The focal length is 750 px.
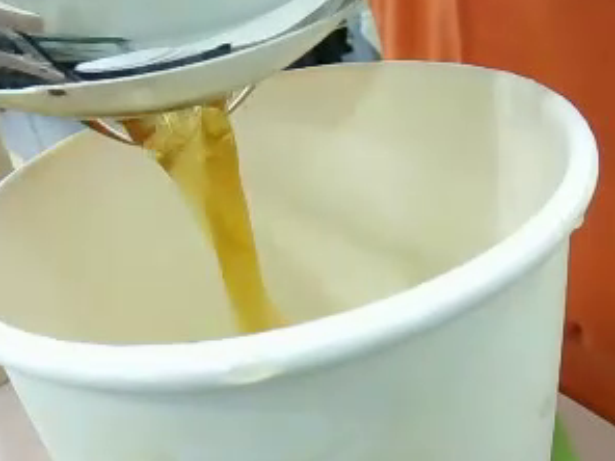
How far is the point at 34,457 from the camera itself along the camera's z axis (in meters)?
0.376

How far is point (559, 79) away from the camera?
0.286 m

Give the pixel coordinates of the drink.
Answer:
(223,206)

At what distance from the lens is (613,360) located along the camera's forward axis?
0.322 m

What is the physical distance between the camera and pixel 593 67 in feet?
0.895

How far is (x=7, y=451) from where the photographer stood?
38.6 cm
